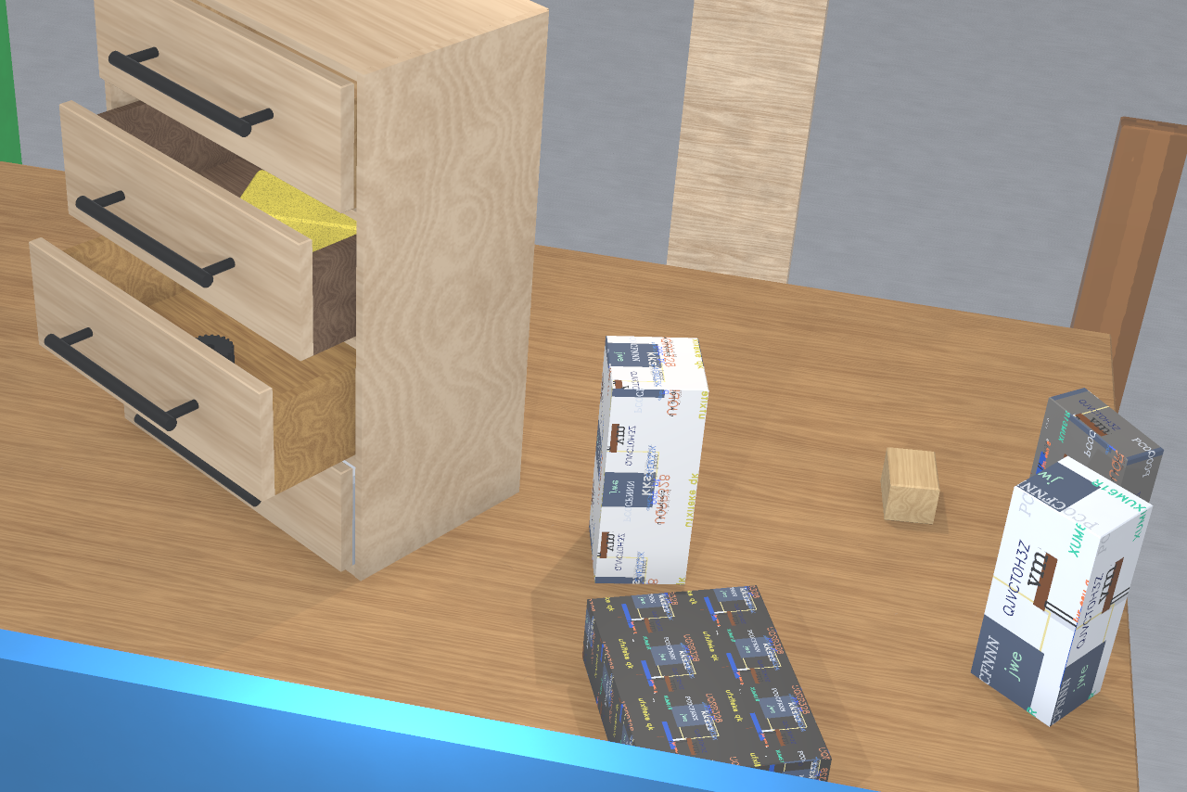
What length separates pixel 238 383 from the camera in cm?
142.2

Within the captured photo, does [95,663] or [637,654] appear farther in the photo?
[637,654]

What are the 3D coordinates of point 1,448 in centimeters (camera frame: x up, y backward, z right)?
(-4.5, -169.1, -50.9)

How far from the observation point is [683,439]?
59.84 inches

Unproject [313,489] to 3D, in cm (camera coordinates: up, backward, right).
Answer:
(-7.4, -155.2, -22.1)

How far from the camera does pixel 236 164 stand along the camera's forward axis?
5.475 ft

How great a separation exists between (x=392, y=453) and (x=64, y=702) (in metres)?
0.587

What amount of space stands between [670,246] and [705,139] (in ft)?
0.719

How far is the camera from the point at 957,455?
1784 millimetres

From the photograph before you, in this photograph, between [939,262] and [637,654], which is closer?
[637,654]

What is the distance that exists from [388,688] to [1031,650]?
0.484 m

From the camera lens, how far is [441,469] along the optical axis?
5.228 feet

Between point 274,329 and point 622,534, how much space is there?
1.082ft

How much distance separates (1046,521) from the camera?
142.3cm

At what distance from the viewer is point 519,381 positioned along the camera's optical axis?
1.622m

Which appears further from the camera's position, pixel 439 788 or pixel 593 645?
pixel 593 645

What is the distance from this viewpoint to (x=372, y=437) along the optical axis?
150.8 centimetres

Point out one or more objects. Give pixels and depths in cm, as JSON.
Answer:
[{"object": "box", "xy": [647, 459], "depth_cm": 152.9}]
